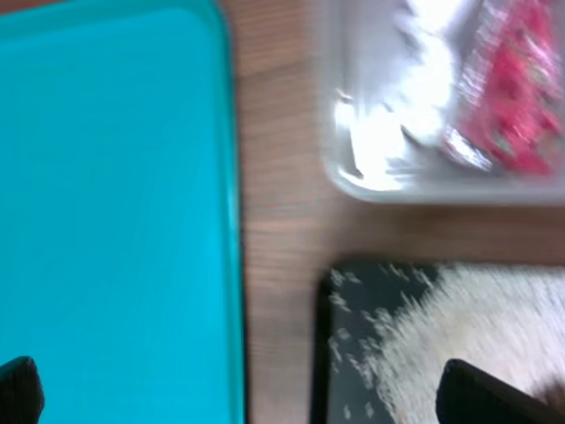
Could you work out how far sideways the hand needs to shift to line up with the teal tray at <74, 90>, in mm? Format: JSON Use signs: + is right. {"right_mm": -139}
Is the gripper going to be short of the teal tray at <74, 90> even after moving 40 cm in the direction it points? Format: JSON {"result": false}
